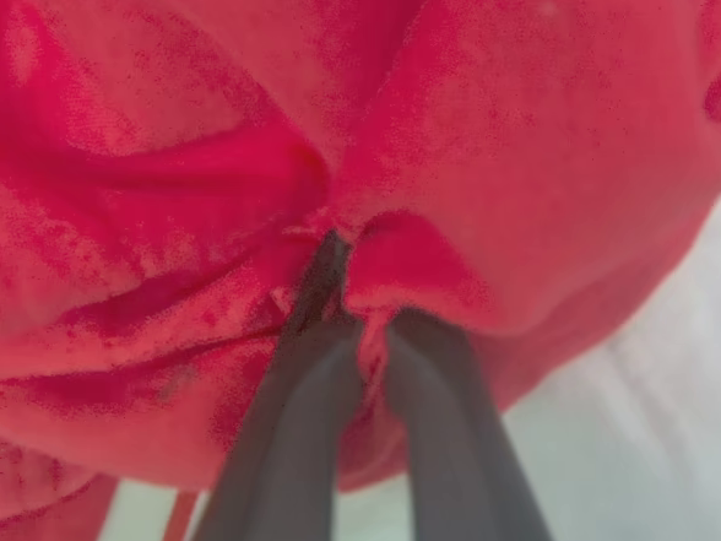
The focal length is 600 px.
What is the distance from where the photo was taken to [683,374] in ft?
0.36

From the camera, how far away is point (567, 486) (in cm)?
11.2

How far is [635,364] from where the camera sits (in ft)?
0.36

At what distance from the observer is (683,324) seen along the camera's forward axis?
0.11 m

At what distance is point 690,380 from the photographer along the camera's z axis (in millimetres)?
110

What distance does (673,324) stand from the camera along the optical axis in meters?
0.11
